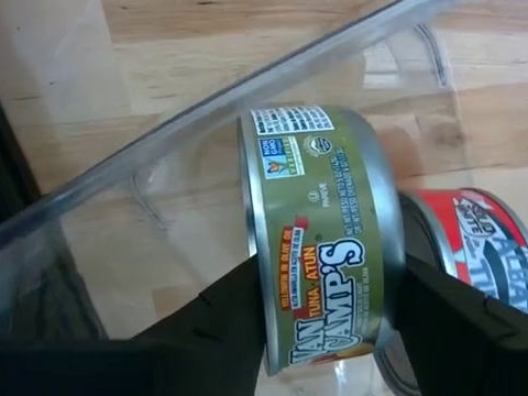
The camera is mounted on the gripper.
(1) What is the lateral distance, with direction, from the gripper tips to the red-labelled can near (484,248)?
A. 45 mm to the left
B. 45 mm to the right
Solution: B
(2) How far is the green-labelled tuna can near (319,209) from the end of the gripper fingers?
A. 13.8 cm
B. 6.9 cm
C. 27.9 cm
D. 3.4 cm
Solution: D
